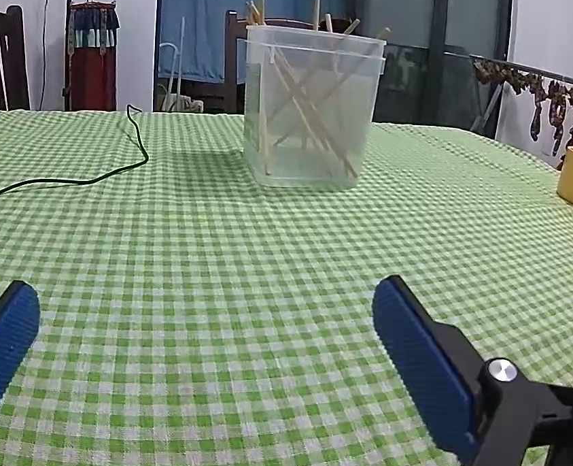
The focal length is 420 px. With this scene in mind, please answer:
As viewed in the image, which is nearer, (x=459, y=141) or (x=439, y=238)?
(x=439, y=238)

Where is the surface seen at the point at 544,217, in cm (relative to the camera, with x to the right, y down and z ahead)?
(34.8, -0.5, 48.3)

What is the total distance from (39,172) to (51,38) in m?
1.52

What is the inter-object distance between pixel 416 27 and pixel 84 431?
8.747ft

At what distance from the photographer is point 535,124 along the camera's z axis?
1898 millimetres

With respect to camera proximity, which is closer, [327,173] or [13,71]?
[327,173]

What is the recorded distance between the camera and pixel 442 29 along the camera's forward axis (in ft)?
7.53

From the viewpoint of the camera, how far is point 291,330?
10.10 inches

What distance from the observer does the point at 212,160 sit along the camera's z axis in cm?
52.9

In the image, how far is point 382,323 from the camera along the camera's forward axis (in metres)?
0.12

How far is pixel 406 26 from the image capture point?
2.27 meters

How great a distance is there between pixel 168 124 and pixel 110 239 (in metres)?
0.41

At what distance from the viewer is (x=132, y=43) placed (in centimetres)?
174.6

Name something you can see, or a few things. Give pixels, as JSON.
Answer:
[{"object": "thin dark cable", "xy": [44, 180]}, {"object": "clear plastic container", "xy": [310, 107]}]

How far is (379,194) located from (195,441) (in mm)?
378

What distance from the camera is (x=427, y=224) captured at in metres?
0.43

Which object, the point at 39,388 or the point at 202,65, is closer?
the point at 39,388

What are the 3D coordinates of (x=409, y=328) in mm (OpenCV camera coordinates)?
(32, 25, 102)
